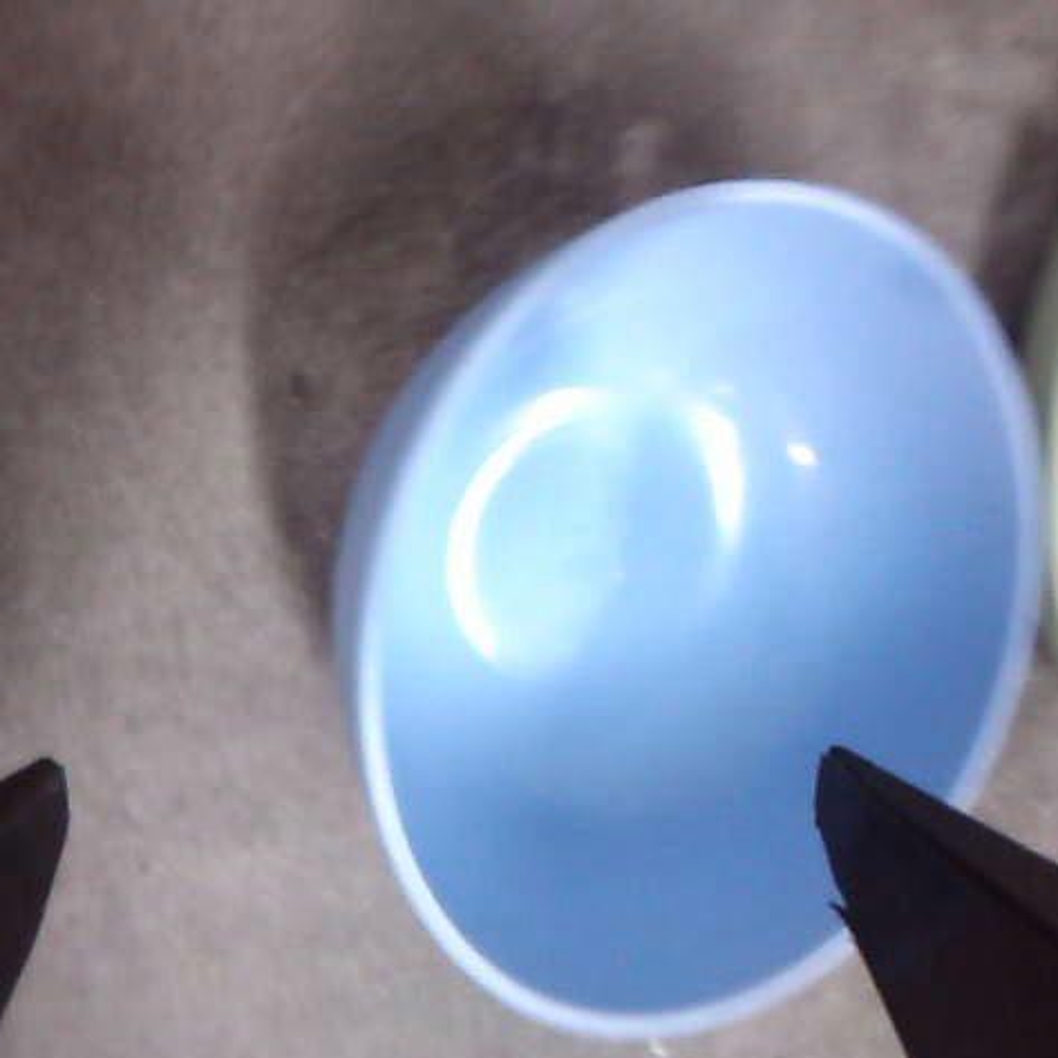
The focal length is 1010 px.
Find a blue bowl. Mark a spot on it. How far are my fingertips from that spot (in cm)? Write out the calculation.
Where the fingertips would meet: pixel (454, 781), depth ~ 12.3 cm
Blue bowl: pixel (690, 526), depth ~ 21.9 cm
Ahead = object depth - fingertip depth = 21.9 - 12.3 = 9.6 cm
Right of the fingertips ~ 5.1 cm
Down from the fingertips ~ -3.2 cm
Distance = sqrt(ahead**2 + right**2 + down**2) = sqrt(9.6**2 + 5.1**2 + (-3.2)**2) = 11.3 cm
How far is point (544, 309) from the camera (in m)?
0.18
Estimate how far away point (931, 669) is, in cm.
20.7
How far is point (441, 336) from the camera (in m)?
0.19
